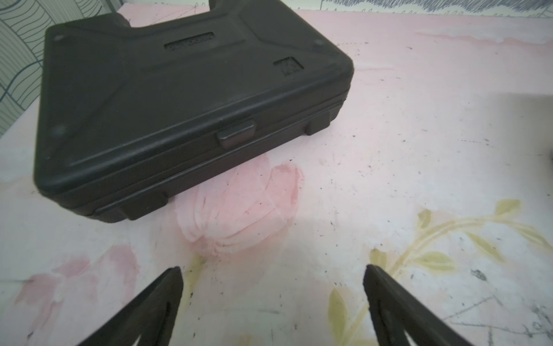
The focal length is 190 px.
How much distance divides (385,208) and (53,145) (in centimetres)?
23.2

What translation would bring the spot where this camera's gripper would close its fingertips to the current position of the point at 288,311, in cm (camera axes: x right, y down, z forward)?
(1.0, 3.7, 3.2)

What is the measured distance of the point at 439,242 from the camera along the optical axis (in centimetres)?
14.9

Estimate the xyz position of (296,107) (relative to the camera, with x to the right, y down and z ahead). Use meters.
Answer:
(0.018, -0.045, 0.152)

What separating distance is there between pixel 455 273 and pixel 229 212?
0.172 metres

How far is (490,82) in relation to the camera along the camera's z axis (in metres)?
0.247

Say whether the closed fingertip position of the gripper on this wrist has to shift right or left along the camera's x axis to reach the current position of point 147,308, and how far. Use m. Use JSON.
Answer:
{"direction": "left", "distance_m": 0.047}

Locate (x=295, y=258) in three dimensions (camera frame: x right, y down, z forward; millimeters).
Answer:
(17, 62, 144)

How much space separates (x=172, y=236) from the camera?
151 millimetres

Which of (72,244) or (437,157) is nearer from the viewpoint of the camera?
(72,244)

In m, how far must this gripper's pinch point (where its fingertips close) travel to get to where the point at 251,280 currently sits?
0.049

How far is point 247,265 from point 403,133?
7.73 inches

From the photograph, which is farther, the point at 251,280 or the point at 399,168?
the point at 399,168

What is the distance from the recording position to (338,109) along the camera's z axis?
18.9cm

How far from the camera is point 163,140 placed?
0.118 m

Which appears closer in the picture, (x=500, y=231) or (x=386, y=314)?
(x=386, y=314)

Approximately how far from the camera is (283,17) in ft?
0.624

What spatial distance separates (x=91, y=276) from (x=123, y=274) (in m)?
0.022

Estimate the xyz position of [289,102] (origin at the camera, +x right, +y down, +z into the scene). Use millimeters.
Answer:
(13, -46, 146)

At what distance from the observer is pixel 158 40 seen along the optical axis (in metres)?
0.169

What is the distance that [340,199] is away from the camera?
16.6 centimetres

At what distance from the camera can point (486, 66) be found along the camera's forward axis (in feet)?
0.864

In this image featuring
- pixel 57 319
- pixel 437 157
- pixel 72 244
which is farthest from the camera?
pixel 437 157

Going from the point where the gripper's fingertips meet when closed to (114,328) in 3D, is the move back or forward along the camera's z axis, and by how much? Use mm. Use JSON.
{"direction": "back", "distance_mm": 34}

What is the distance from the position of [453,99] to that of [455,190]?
12.4cm

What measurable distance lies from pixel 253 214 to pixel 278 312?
6.5cm

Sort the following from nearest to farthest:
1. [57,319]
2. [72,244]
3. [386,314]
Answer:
[386,314]
[57,319]
[72,244]
